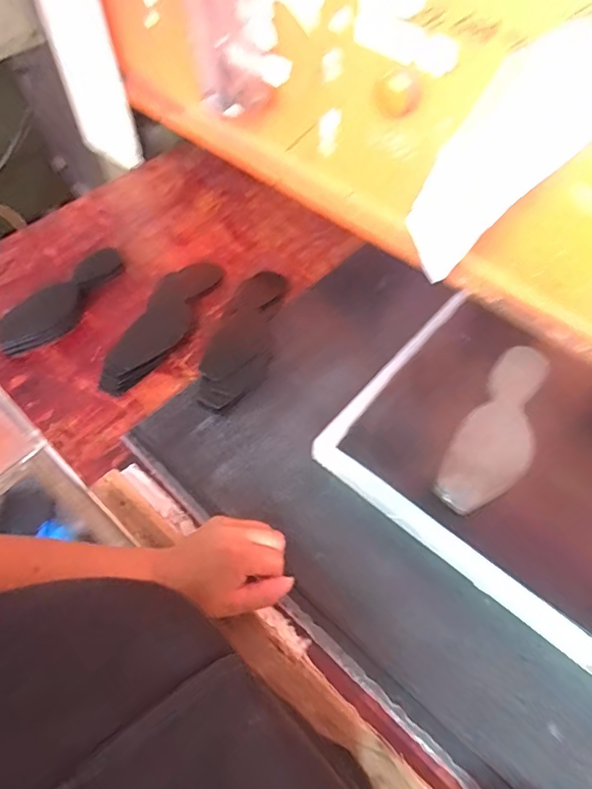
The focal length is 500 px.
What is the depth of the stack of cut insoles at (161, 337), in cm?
61.5
